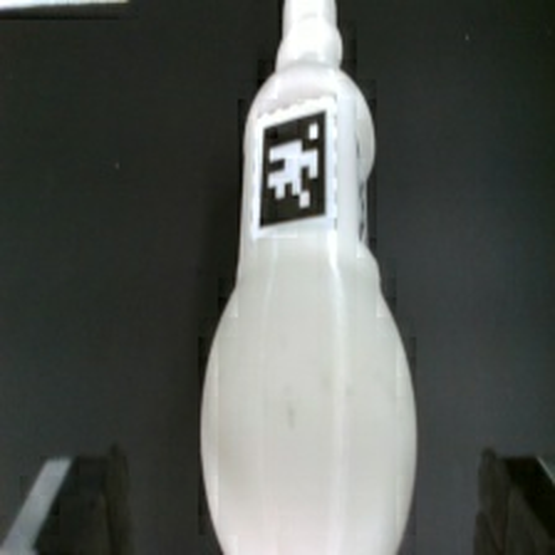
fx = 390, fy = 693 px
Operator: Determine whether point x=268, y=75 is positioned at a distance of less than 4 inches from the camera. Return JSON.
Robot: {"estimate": false}
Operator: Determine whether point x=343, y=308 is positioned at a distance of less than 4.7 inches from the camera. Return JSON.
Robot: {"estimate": true}
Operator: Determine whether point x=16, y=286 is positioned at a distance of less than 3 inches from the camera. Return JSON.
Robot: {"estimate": false}
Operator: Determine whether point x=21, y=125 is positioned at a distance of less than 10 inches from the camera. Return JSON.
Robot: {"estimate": true}
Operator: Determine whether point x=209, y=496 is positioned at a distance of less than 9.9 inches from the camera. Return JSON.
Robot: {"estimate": true}
